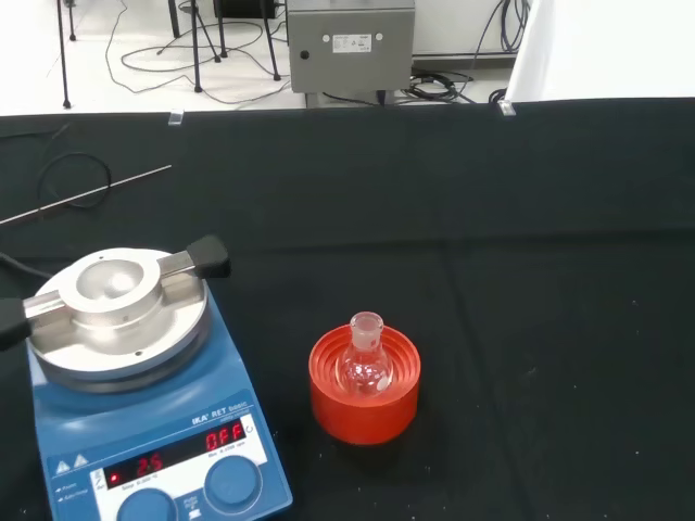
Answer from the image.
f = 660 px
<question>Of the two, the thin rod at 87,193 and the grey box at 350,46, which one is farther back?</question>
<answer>Probably the grey box.</answer>
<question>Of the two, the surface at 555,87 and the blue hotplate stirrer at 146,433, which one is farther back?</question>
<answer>Probably the surface at 555,87.</answer>
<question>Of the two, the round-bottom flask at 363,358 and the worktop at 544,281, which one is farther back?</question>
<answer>Probably the worktop.</answer>
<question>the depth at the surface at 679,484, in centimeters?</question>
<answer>Maybe 53.2 cm.</answer>
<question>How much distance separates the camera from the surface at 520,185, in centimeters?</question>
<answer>Looks like 85.7 cm.</answer>
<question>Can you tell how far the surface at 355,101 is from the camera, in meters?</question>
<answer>Its depth is about 2.532 m.</answer>
